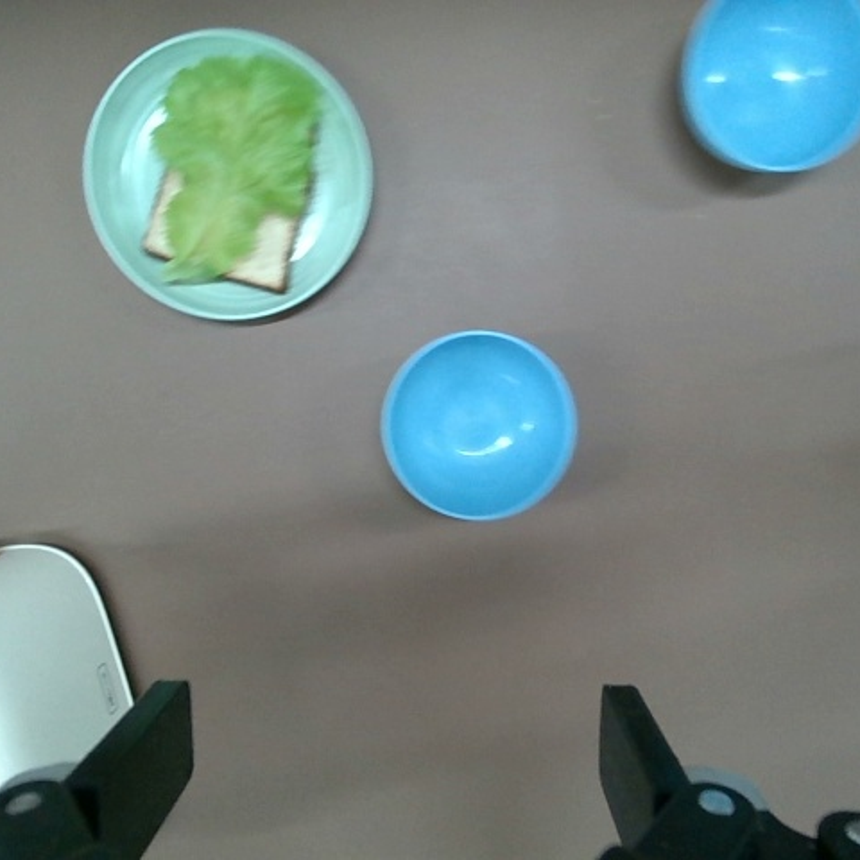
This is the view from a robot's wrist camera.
Prompt: the blue bowl located at [479, 412] how wide
Response: 13.8 cm.

Prompt: Camera-to-blue bowl located at [479, 412] range?
Response: 53.0 cm.

Prompt: Please compute the straight-line distance between the blue bowl located at [479, 412] and the green plate located at [120, 162].
Response: 31.6 cm.

Prompt: For this image, determine the depth of the green plate.
Response: 49.4 cm.

